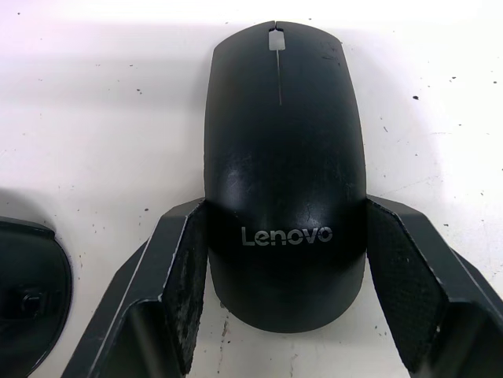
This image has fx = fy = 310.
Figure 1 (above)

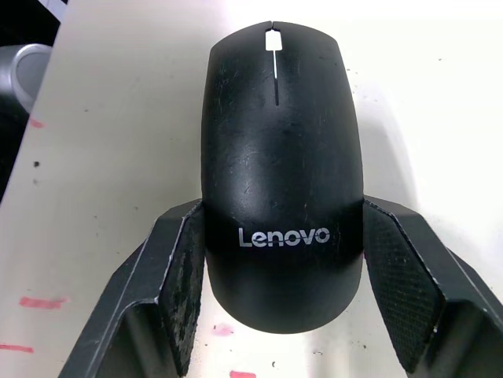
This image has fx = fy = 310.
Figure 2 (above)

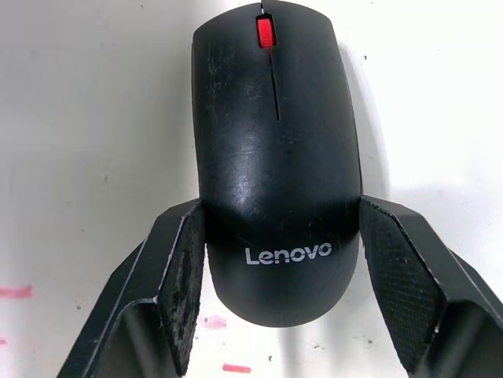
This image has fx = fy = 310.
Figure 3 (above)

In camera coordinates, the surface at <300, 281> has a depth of 89 millimeters.
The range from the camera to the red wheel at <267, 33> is 100 millimeters.
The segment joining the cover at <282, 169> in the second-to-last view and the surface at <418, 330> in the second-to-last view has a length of 49 millimeters.
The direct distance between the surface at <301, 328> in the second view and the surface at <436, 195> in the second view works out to 108 millimeters.
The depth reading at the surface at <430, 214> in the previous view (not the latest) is 150 millimeters.
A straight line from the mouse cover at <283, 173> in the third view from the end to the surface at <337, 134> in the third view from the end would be 23 millimeters long.
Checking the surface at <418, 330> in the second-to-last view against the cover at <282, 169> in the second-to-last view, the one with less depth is the surface at <418, 330> in the second-to-last view.
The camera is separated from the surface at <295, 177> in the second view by 86 millimeters.
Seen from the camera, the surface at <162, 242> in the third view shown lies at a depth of 67 millimeters.
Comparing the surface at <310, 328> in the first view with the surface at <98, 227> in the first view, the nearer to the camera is the surface at <310, 328> in the first view.
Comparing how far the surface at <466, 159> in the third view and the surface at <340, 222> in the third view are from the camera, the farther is the surface at <466, 159> in the third view.
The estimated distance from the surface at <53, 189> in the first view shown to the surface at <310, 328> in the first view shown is 111 millimeters.
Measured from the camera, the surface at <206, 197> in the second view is 96 millimeters away.
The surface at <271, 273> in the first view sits 84 millimeters from the camera.
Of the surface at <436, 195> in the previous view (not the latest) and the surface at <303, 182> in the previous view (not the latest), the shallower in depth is the surface at <303, 182> in the previous view (not the latest).
